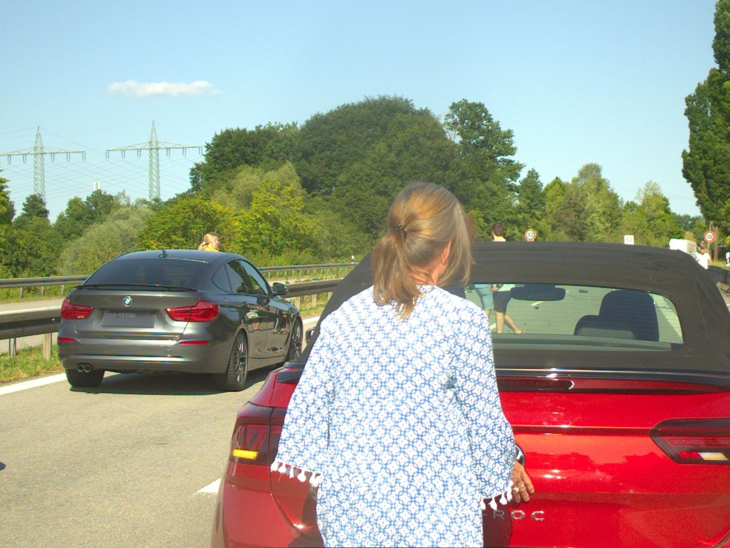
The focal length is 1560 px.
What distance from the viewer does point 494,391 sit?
3720 millimetres

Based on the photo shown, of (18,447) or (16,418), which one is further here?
(16,418)

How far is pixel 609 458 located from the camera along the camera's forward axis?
403cm

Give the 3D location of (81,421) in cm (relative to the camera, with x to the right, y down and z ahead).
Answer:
(-240, 124, 1326)

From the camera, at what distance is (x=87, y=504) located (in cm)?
912

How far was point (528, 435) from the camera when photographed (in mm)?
3941

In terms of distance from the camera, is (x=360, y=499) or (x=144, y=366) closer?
(x=360, y=499)

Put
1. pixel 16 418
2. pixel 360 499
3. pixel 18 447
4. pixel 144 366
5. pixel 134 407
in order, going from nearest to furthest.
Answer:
pixel 360 499
pixel 18 447
pixel 16 418
pixel 134 407
pixel 144 366

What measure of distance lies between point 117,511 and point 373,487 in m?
5.67

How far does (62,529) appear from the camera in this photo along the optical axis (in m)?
8.42

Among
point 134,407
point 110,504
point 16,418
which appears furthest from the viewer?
point 134,407

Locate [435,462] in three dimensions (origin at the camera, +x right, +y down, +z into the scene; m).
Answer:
(0.16, 0.43, 3.60)

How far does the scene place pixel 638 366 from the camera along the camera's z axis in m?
4.24

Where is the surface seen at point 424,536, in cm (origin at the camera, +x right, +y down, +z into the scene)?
(13, 59, 352)

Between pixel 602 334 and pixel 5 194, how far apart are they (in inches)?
2760

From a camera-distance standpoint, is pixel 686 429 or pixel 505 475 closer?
pixel 505 475

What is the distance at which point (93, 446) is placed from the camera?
11.8 meters

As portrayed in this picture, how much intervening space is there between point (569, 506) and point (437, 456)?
0.58 meters

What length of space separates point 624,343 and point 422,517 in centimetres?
138

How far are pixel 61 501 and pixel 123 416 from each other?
449 centimetres

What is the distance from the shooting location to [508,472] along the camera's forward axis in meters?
3.73

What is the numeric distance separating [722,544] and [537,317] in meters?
0.79

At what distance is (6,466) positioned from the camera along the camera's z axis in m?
10.7
